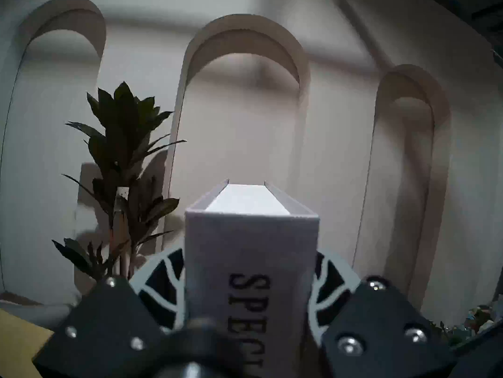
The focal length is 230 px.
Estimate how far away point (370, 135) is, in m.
1.48
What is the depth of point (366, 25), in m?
1.47
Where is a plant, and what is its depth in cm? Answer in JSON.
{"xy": [128, 119], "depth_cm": 98.8}
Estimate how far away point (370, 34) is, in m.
1.47
